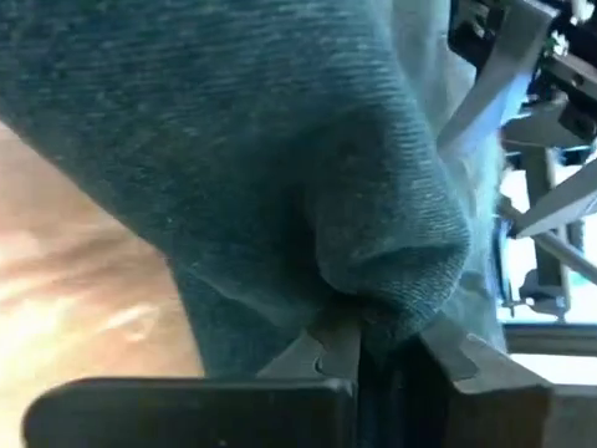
The cloth at (330, 187) appears at a camera distance of 0.085 m.
The depth at the spot at pixel (484, 357) is 0.061 m.
From the viewpoint of this photo, the spot at pixel (37, 203) is 0.099 m away.
